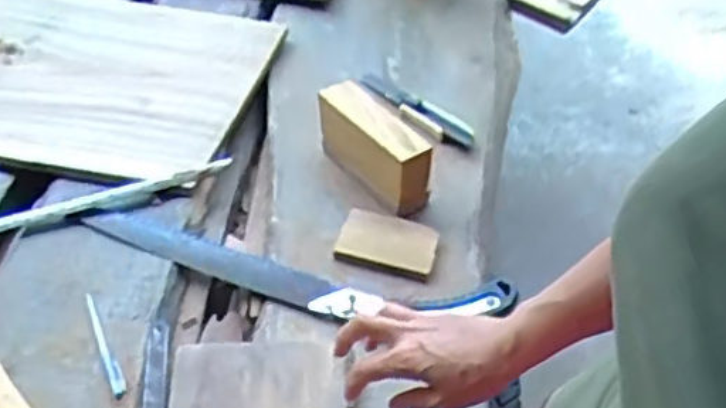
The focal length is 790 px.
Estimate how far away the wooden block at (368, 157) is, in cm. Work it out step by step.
Edge pixels: (317, 94), (428, 194)
Actual span parallel to the image plane ≈ 16.2 cm
Span in the image = √((428 - 317)² + (194 - 94)²) = 149 px
Depth = focal length × actual span / span in the image = 790 × 16.2 / 149 = 85.9 cm
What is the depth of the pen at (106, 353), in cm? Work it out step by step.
Edge pixels: (86, 294), (122, 398)
Actual span parallel to the image plane ≈ 10.7 cm
Span in the image = √((122 - 86)² + (398 - 294)²) = 110 px
Depth = focal length × actual span / span in the image = 790 × 10.7 / 110 = 76.8 cm
